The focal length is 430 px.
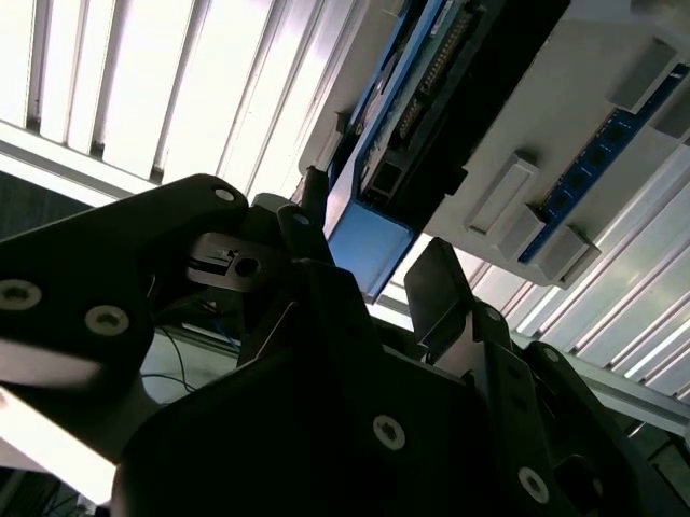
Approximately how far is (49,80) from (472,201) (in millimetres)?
272

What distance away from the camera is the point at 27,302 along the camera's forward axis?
6.1 centimetres

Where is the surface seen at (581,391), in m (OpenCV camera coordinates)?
(0.058, 0.033, 0.103)

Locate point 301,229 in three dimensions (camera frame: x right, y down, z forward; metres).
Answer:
(-0.011, -0.007, 0.109)

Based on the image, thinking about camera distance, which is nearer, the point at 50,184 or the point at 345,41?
the point at 345,41

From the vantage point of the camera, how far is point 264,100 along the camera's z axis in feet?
0.846

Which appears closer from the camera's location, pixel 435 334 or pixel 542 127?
pixel 435 334

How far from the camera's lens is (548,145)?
0.853ft

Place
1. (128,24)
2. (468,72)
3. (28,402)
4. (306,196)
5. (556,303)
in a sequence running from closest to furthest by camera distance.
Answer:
(28,402) → (468,72) → (306,196) → (128,24) → (556,303)

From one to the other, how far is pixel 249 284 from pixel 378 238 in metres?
0.043

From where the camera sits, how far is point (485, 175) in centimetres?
26.9

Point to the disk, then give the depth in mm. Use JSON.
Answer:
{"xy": [366, 242], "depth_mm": 128}

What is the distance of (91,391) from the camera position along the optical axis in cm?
6.1

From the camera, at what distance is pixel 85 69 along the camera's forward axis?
0.250 metres

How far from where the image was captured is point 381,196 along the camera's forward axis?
0.124 metres

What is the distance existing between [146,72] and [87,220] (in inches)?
8.29

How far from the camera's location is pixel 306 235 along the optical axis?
10.8 centimetres

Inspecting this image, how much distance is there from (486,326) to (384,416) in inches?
2.26
